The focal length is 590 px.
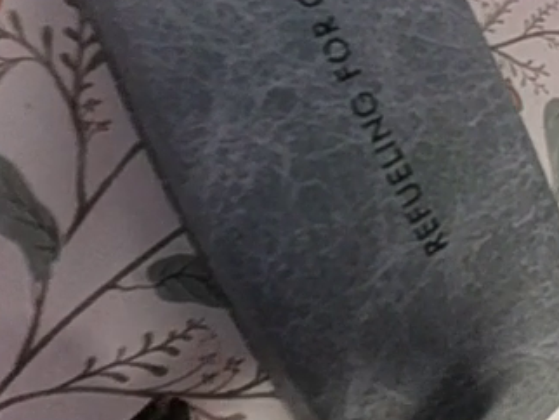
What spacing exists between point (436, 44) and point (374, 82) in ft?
0.05

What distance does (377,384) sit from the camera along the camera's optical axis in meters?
0.10

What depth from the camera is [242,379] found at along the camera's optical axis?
0.409ft

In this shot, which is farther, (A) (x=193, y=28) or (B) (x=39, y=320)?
(B) (x=39, y=320)

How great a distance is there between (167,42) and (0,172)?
1.89 inches

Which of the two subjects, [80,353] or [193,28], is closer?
[193,28]

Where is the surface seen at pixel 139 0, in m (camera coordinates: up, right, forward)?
(0.031, -0.022, 0.086)

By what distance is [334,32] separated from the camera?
96 millimetres

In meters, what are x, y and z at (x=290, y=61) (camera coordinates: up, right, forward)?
(0.024, 0.002, 0.093)

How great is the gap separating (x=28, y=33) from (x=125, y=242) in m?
0.05

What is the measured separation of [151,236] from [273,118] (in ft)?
0.14

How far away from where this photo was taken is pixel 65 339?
4.44 inches

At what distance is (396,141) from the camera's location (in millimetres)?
99

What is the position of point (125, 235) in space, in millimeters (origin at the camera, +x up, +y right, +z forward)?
(-5, -31, 118)

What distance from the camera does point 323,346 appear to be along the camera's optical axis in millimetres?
94

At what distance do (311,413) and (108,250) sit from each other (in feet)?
0.17

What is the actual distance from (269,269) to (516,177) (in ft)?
0.17

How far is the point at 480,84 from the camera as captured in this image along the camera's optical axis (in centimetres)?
10.6

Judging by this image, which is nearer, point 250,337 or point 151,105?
point 151,105

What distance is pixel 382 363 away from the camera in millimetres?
97

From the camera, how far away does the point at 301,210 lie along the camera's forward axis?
0.09m
